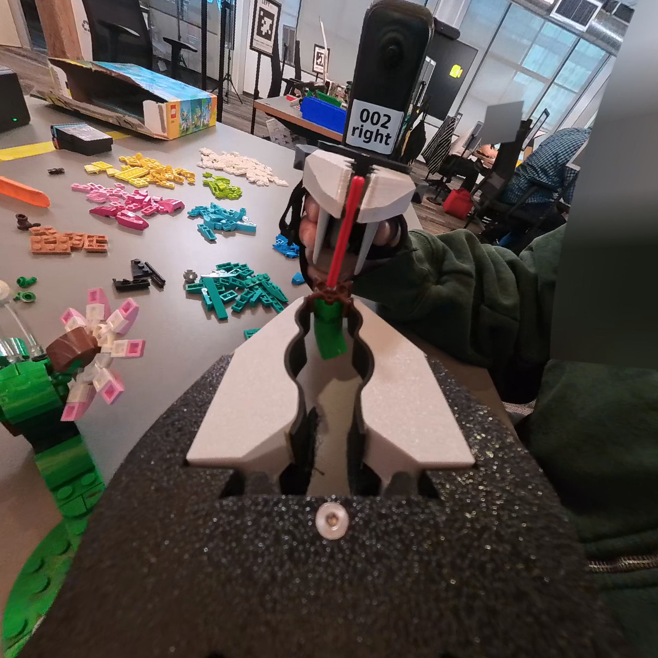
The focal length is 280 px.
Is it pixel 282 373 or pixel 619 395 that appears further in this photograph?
pixel 619 395

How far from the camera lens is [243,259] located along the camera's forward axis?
0.315 meters

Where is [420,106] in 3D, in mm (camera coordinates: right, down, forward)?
(873, -2128, 2640)

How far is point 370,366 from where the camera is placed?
9.3 centimetres

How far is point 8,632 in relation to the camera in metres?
0.095

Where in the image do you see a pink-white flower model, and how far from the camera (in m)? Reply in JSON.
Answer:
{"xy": [96, 352], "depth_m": 0.131}

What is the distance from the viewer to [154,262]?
266 millimetres

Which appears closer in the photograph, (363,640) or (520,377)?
(363,640)

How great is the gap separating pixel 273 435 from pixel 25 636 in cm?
12.4

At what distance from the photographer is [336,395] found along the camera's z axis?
0.716 feet

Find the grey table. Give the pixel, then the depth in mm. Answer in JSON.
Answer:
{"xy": [171, 320], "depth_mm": 223}

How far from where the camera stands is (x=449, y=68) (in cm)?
431.4

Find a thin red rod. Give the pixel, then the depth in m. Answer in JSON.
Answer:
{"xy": [343, 235], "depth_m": 0.113}

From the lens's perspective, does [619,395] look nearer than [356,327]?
No

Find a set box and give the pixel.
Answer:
(142, 103)

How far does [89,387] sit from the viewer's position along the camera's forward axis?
0.131 m

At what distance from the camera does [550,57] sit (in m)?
4.622

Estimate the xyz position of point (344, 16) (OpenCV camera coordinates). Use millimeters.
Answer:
(273, -5586, 4942)

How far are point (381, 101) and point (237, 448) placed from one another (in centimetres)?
24.5

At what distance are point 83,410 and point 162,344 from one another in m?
0.082

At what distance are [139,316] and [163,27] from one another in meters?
6.550
